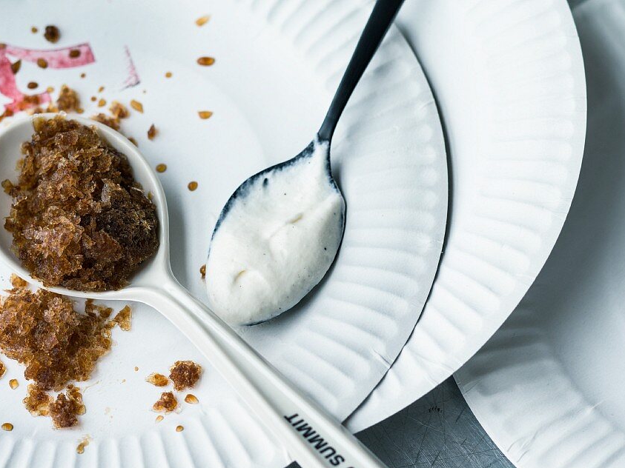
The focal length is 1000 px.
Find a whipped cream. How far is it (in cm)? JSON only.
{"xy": [275, 240], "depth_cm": 24.6}
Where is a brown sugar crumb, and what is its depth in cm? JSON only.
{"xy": [80, 209], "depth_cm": 24.3}
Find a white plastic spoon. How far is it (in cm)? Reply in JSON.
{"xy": [224, 352], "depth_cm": 23.7}
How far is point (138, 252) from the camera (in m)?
0.25
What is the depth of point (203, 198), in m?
0.27
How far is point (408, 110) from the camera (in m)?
0.26
